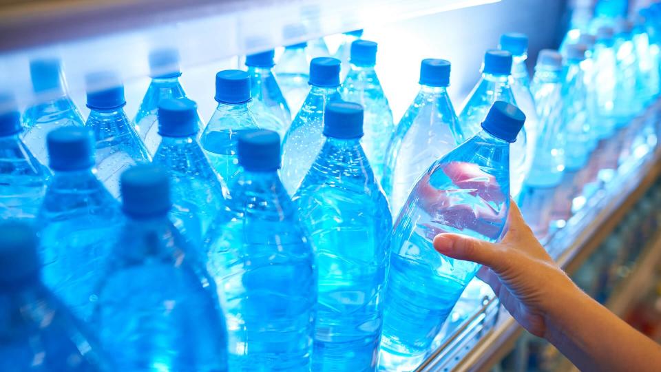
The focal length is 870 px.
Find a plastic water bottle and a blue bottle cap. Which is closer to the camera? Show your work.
Plastic water bottle: pixel (76, 222), depth ≈ 58.9 cm
Blue bottle cap: pixel (145, 191), depth ≈ 51.5 cm
Compare the depths: 51.5 < 58.9
Answer: blue bottle cap
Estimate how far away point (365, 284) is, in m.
0.702
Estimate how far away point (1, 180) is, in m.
0.621
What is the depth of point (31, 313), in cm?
49.4
